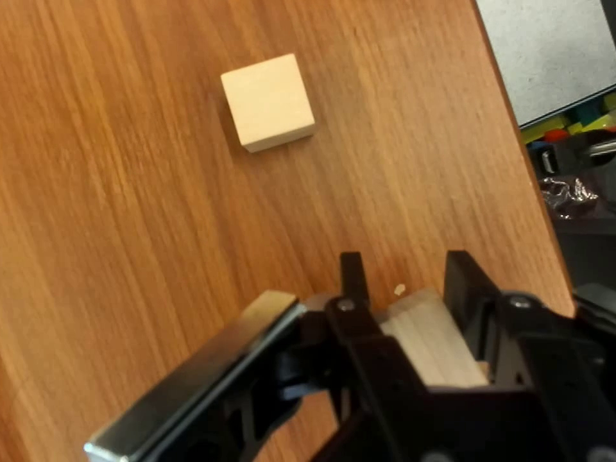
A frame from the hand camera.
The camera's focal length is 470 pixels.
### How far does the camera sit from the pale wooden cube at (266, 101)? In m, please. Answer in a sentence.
The pale wooden cube at (266, 101) lies at roughly 0.190 m from the camera.

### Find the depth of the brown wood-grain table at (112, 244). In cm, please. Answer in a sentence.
From where the picture was taken, the brown wood-grain table at (112, 244) is about 22.7 cm away.

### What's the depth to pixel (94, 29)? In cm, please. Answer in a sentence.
The z-distance from the camera to pixel (94, 29) is 22.6 cm.

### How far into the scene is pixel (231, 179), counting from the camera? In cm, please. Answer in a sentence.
Measured from the camera, pixel (231, 179) is 22.5 cm away.

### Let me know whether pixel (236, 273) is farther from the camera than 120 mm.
yes

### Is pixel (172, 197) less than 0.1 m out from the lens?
no

